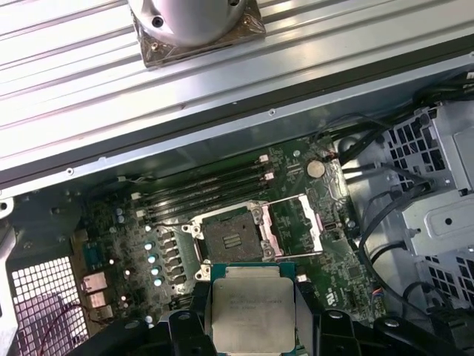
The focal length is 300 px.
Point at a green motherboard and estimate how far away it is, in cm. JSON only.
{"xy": [275, 203], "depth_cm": 33.4}
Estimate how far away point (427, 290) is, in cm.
33.8
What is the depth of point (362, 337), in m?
0.106
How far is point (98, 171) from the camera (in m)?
0.194
